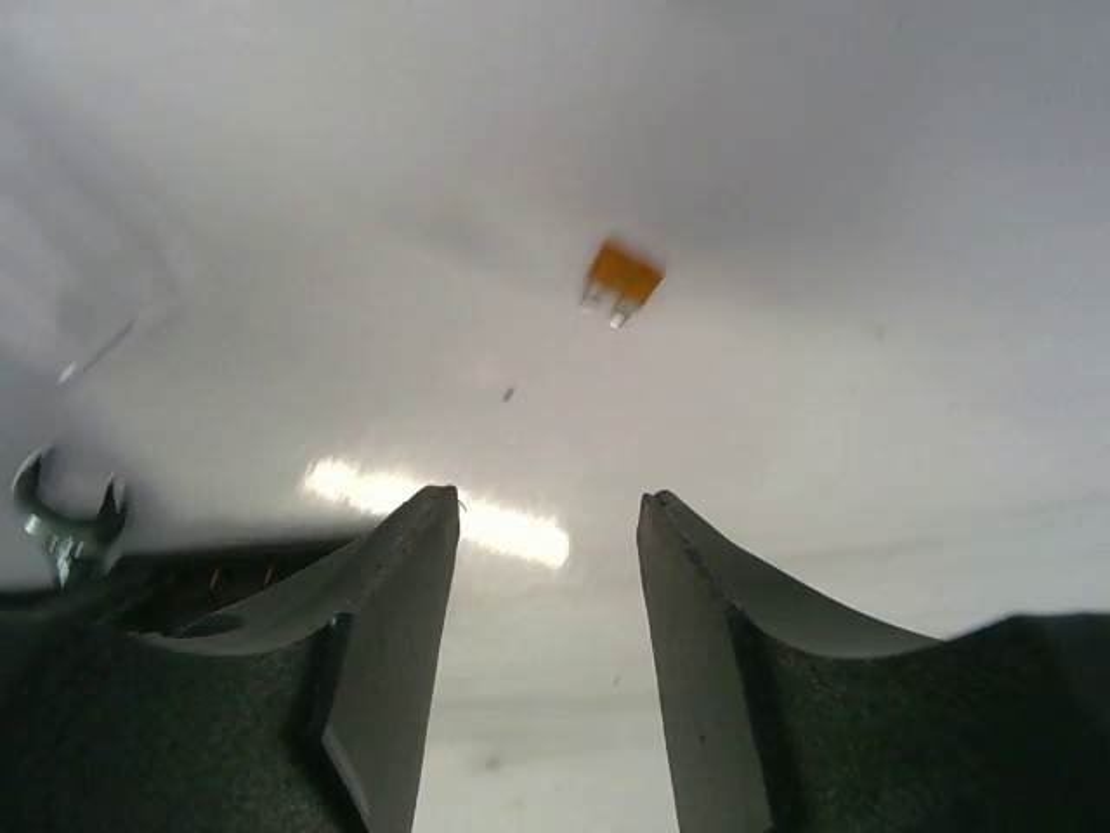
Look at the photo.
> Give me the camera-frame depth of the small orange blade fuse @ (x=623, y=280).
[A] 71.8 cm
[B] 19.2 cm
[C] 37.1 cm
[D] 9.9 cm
B
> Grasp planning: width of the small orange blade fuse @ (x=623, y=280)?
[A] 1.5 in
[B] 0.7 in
B
